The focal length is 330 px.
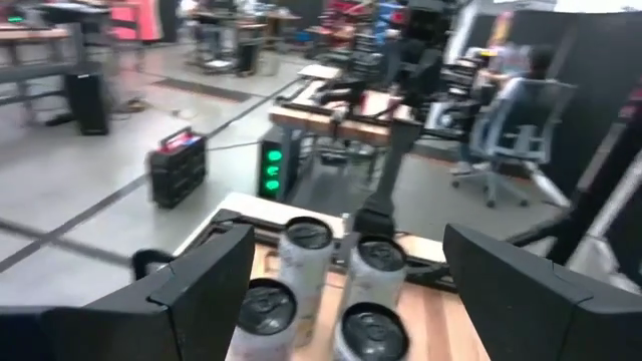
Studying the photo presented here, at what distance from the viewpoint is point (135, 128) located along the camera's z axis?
3.290 metres

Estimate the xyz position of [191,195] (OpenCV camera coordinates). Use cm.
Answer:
(-97.7, 8.8, 240.1)

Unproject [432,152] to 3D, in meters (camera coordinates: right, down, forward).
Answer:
(1.256, -0.346, 3.712)

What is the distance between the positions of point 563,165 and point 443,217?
5.536 feet

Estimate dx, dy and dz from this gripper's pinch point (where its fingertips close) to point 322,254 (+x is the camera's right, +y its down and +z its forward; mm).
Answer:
(-11, 52, 215)

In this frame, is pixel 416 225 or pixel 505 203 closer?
pixel 416 225

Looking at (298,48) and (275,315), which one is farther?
(298,48)

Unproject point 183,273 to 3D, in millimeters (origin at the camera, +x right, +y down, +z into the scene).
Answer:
(-30, 20, 70)

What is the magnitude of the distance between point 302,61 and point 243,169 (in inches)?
147.45

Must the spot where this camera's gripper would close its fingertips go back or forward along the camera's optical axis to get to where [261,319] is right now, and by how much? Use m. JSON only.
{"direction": "forward", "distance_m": 0.129}

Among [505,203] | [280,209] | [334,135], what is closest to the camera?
[280,209]

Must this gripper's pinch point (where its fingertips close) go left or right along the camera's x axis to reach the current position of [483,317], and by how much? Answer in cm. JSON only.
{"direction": "right", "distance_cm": 3.3}

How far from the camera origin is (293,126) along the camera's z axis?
164.7 centimetres

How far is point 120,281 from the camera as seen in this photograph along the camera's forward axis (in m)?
1.653

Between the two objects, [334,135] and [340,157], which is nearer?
[334,135]

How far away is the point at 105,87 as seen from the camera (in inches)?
117.43

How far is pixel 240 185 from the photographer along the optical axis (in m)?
2.622

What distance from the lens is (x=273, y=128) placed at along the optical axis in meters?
2.398

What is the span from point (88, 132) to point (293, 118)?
2543 mm

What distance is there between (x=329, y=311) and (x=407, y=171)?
9.866 ft

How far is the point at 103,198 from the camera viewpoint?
2.237 meters

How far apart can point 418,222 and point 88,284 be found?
2128 mm

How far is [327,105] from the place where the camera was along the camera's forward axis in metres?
1.829

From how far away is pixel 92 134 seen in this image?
3.040 metres

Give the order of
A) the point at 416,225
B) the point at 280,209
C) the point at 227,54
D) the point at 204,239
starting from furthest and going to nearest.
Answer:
the point at 227,54 > the point at 416,225 > the point at 280,209 > the point at 204,239

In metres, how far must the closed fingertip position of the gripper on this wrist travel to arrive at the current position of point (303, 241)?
0.223

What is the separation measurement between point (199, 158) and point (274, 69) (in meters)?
4.059
